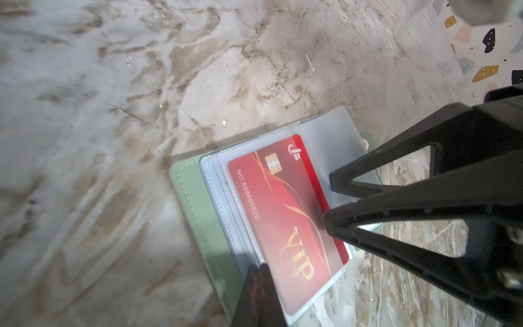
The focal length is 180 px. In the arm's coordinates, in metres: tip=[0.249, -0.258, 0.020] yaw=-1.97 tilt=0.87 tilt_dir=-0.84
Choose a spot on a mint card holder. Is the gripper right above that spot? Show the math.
Mint card holder: pixel (195, 203)
Spot straight below the gripper: (247, 274)
Offset right in the image ≈ -0.032 m
Offset up in the image ≈ 0.034 m
Image right, in the arm's axes = (cos(yaw), sin(yaw)) = (cos(-1.97), sin(-1.97)) = (-0.389, -0.921)
Image up, in the arm's axes = (-sin(yaw), cos(yaw)) = (0.921, -0.389)
Move = offset right · image right + offset up · image up = -0.032 · (-0.389, -0.921) + 0.034 · (0.921, -0.389) = (0.044, 0.016) m
Goal = tip + move = (0.249, -0.258) + (0.044, 0.016) = (0.293, -0.242) m
Distance to move = √(0.044² + 0.016²) = 0.047 m
Lined up (within 0.02 m)? 0.047 ≥ 0.02, so no
